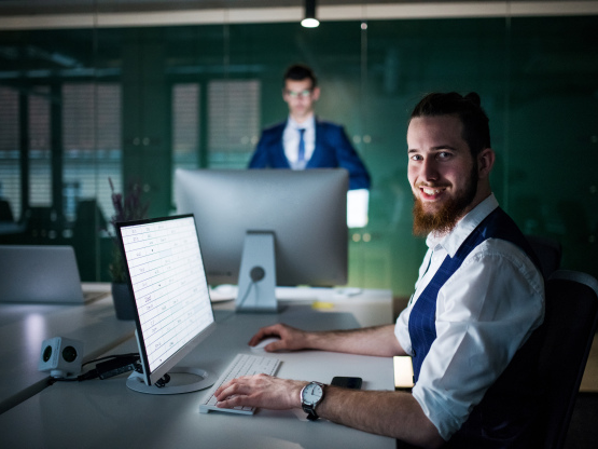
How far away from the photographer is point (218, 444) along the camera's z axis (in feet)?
3.38

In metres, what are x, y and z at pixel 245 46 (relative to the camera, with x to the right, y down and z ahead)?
(-0.45, -1.47, 4.52)

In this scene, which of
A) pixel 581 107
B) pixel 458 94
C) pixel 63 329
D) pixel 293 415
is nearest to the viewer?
pixel 293 415

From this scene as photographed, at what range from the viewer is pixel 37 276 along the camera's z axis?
2.13m

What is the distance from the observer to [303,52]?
444 cm

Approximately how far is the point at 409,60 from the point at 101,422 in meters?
3.89

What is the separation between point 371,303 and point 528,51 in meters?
3.01

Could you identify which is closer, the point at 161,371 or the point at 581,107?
the point at 161,371

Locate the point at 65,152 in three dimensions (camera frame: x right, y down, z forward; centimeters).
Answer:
(-206, -63, 482)

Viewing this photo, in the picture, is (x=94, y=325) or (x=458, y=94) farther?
(x=94, y=325)

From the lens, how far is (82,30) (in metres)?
4.80

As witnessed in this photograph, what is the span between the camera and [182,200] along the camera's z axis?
83.2 inches

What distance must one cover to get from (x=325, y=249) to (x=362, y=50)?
2795 mm

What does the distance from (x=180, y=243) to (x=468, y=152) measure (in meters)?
0.78

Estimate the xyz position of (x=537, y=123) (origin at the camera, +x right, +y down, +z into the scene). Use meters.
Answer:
(1.87, -0.79, 4.26)

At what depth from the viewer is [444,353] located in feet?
3.58

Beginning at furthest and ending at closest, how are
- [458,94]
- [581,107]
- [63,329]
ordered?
[581,107] → [63,329] → [458,94]

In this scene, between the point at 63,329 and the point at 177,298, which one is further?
the point at 63,329

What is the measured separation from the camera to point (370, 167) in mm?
4461

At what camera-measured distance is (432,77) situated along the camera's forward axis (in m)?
4.34

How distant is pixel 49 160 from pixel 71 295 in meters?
3.09

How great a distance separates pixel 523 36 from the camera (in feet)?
14.0

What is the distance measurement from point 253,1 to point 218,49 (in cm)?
48
